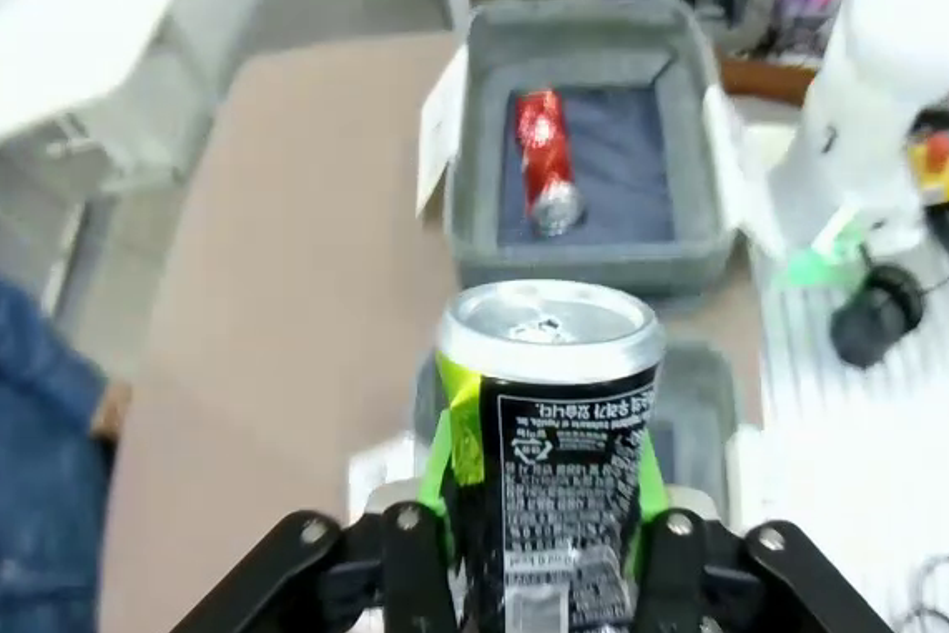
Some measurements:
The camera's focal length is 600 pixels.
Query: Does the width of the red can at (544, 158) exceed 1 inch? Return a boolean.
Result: true
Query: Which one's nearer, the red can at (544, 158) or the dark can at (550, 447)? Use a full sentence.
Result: In the comparison between the red can at (544, 158) and the dark can at (550, 447), the closer to the camera is the dark can.
